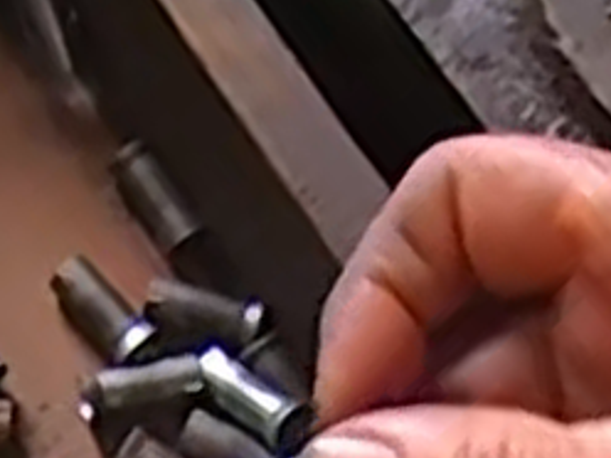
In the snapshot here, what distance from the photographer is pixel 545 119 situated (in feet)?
1.20

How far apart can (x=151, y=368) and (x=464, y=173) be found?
0.11 m

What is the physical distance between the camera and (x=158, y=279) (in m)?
0.37

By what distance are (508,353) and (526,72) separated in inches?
4.28

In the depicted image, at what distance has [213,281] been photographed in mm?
377

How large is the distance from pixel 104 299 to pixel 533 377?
0.12m

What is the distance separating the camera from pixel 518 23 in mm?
367

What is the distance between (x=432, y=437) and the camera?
24.7 centimetres

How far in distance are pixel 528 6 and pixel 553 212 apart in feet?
0.38

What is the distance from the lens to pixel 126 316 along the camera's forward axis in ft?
1.19

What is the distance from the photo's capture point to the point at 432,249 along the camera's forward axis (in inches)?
10.50

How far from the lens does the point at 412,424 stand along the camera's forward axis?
25.0 cm

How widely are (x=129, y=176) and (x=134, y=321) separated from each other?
0.03 metres

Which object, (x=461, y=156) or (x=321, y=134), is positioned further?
(x=321, y=134)

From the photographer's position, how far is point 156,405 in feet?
1.16

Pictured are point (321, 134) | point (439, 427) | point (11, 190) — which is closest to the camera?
point (439, 427)

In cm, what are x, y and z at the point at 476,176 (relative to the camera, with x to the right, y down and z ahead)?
(2.5, -0.8, 26.3)

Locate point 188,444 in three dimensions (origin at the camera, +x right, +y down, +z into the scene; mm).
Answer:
(-24, 44, 353)

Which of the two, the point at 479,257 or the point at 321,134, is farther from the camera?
the point at 321,134

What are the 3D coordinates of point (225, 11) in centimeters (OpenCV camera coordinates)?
(-1.6, -4.3, 34.1)

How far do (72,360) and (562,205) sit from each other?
0.462ft

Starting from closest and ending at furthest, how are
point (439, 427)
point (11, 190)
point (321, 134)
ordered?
1. point (439, 427)
2. point (321, 134)
3. point (11, 190)
